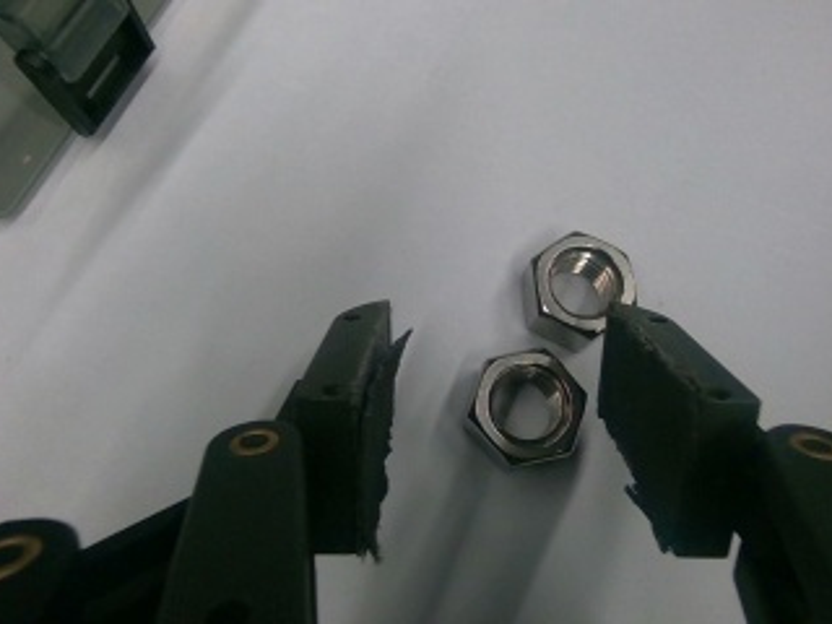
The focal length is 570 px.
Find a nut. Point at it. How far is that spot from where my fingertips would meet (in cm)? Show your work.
Where the fingertips would meet: pixel (498, 349), depth: about 11.4 cm
Nut: pixel (531, 367), depth: about 11.1 cm
Ahead = object depth - fingertip depth = 11.1 - 11.4 = -0.3 cm
Right of the fingertips: about 0.6 cm
Down from the fingertips: about 0.3 cm
Straight-line distance = sqrt(ahead^2 + right^2 + down^2) = sqrt((-0.3)^2 + 0.6^2 + 0.3^2) = 0.7 cm
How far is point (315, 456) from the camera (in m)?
0.071
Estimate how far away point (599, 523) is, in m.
0.115
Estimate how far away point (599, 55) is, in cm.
14.6
